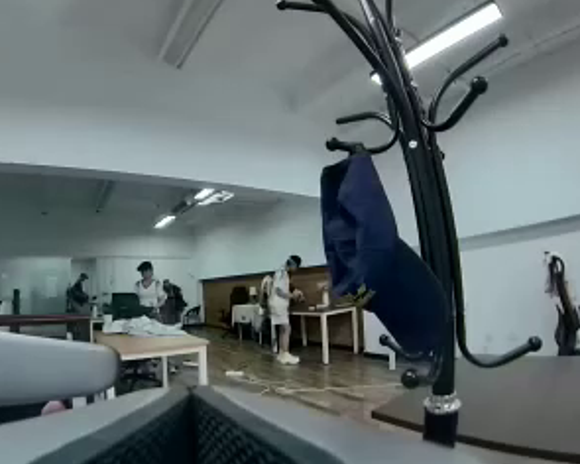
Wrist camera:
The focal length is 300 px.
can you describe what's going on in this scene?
it's a large indoor room with white walls, ceiling lights and several tables, and a few people are standing around in the background. a black coat rack with a dark blue item hanging on it stands close to the camera. the grey parts of what looks like the gripper show along the bottom edge.

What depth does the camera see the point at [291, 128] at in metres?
~3.70 meters

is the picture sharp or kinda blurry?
it's a bit soft and grainy, so the people in the background lack detail.

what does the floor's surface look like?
brown wood-look planks with a slight shine

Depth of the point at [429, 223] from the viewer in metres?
~0.43 meters

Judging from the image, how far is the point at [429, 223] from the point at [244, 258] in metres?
~5.14 meters

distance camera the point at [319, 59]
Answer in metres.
~3.07 meters

